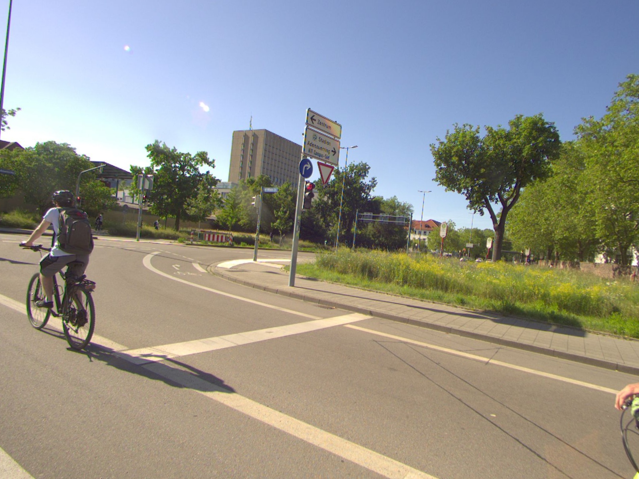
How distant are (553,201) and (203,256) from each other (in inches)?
1601

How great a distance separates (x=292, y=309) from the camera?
915cm

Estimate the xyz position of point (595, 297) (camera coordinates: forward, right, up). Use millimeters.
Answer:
(11103, 8035, -1636)

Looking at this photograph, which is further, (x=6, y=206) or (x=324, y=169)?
(x=6, y=206)

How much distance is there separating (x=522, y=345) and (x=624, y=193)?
3433cm

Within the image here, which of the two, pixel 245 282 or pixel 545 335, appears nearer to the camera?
pixel 545 335

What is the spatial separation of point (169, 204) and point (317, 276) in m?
40.6

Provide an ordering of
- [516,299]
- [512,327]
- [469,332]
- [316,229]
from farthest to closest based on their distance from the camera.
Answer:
[316,229], [516,299], [512,327], [469,332]

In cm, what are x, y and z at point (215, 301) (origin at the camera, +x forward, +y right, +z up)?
(893, -232, -135)

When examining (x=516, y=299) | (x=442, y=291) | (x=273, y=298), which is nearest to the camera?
(x=273, y=298)

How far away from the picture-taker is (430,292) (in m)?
12.5

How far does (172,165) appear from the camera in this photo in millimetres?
55391

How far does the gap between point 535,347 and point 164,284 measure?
901 centimetres

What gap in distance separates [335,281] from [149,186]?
19445mm

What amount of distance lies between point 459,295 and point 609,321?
12.6ft

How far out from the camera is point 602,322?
9.92 m

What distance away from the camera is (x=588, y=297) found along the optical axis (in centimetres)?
1140

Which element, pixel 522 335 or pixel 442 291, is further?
pixel 442 291

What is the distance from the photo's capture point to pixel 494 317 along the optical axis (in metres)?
10.2

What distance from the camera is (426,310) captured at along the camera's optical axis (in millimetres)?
10347

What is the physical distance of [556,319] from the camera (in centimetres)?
1006

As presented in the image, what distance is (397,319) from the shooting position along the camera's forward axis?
9.18 meters

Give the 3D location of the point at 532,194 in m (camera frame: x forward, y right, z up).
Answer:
(46.03, 25.40, 5.15)
